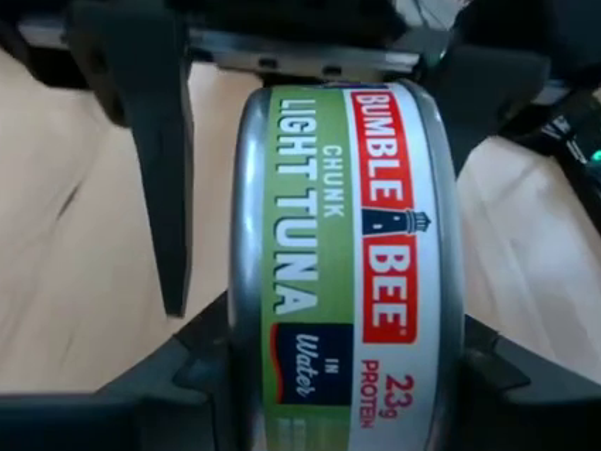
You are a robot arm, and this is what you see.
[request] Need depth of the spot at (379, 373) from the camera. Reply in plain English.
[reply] It's about 74 mm away.
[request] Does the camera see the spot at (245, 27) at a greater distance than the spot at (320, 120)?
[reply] Yes.
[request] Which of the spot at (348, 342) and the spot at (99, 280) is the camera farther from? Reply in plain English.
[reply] Looks like the spot at (99, 280).
